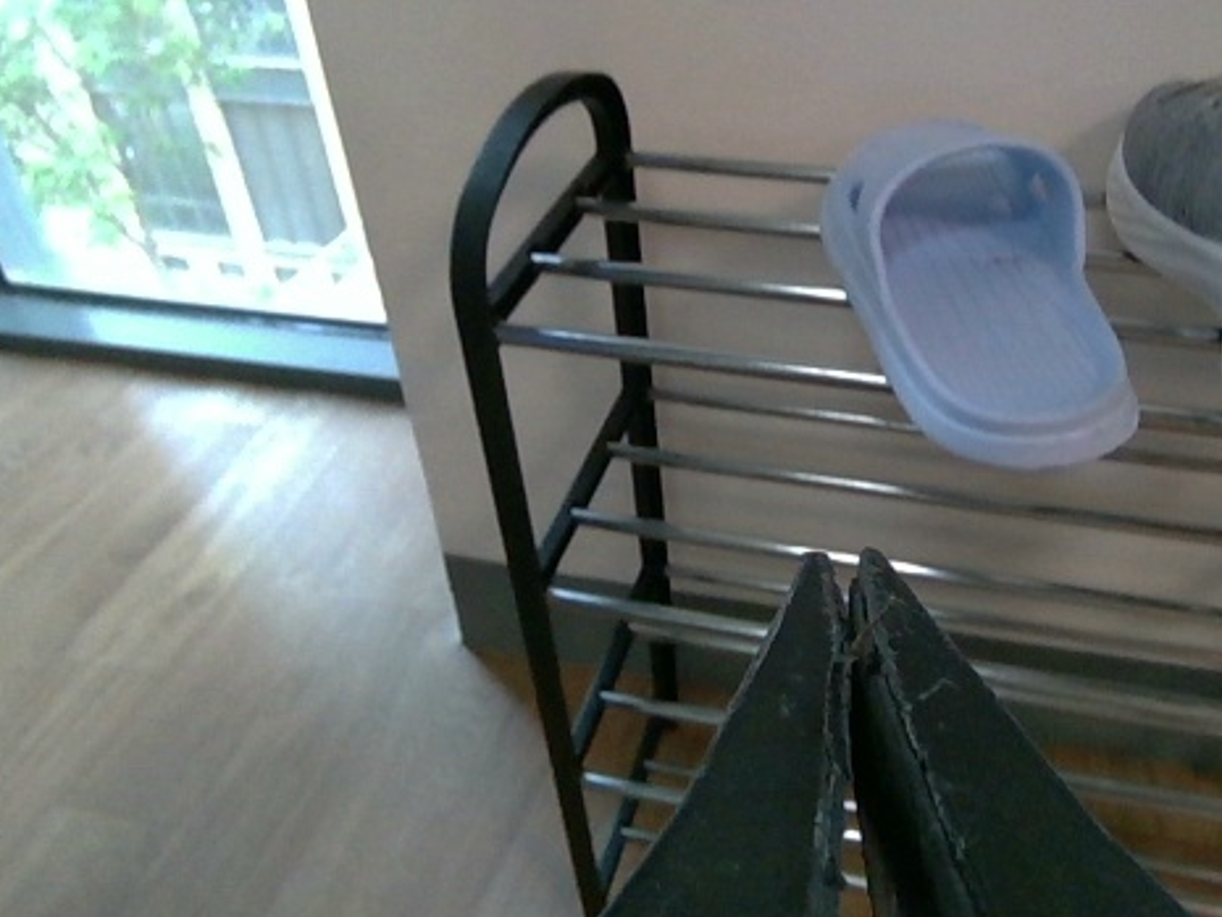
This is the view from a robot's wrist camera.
Q: If the slipper must end up exactly halfway across the photo, which way does it travel, left or right?
A: Left.
Q: In an upside-down mirrored copy of this picture, flipped only top to bottom, which half holds the slipper: right or left?
A: Right.
